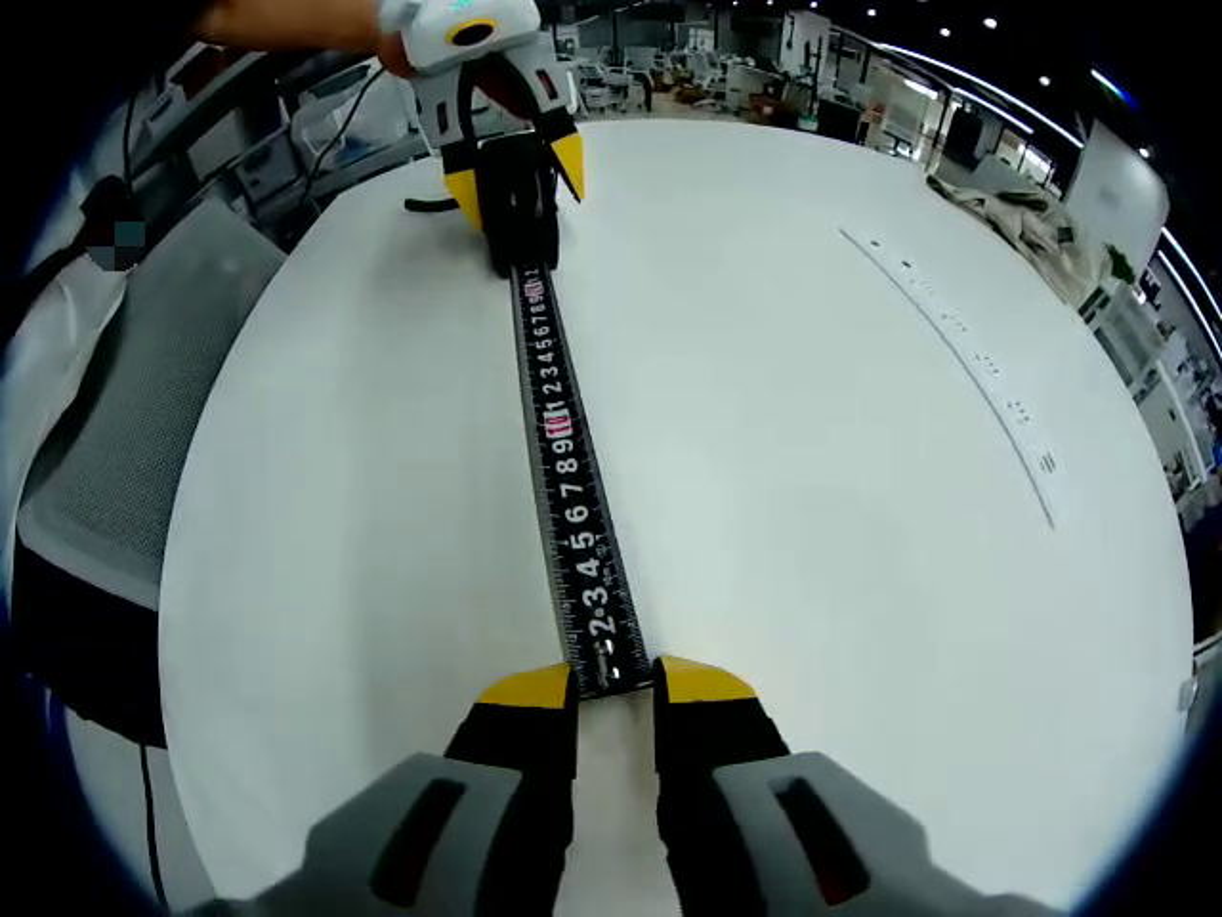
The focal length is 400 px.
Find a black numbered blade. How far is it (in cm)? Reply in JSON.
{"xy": [592, 597], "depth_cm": 12.5}
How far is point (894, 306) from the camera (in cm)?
22.2
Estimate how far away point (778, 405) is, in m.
0.18
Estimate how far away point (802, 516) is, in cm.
15.1
